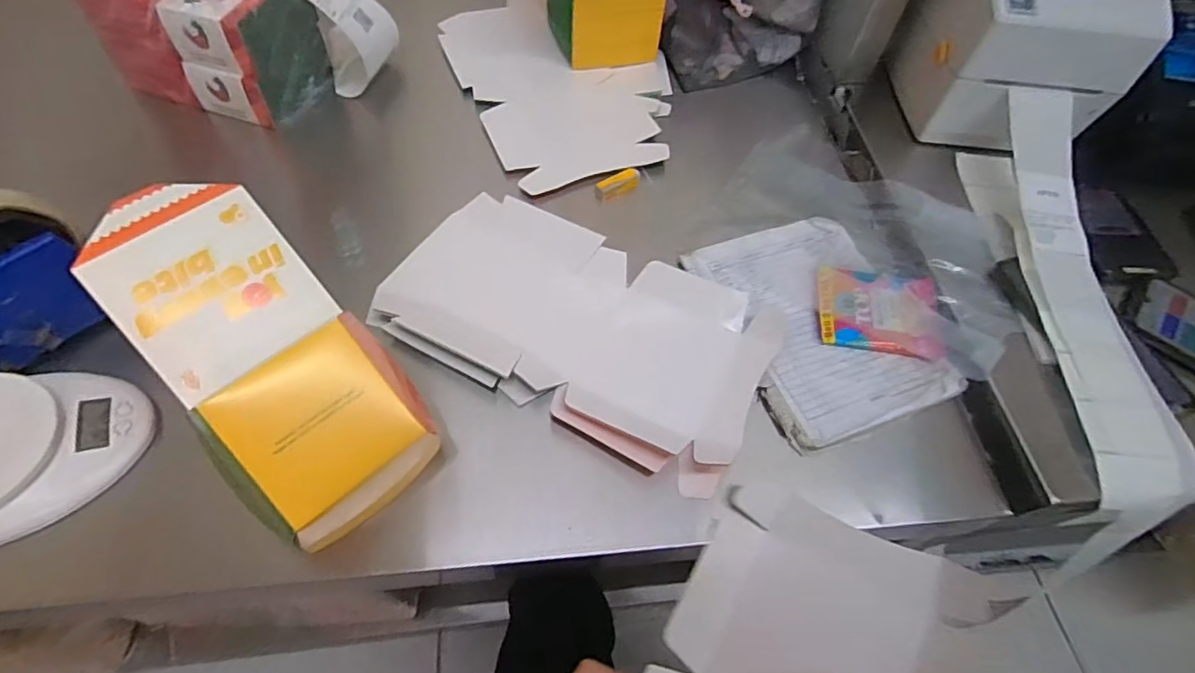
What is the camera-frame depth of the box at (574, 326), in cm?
50.0
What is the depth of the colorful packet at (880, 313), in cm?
52.0
